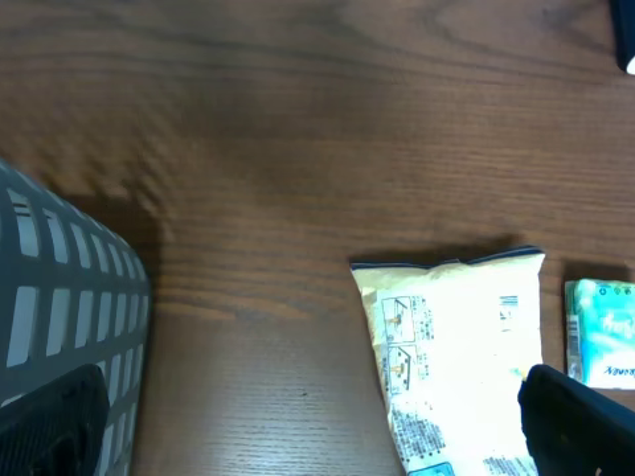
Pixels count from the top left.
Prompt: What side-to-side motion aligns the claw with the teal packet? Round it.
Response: Close to 8 in to the right.

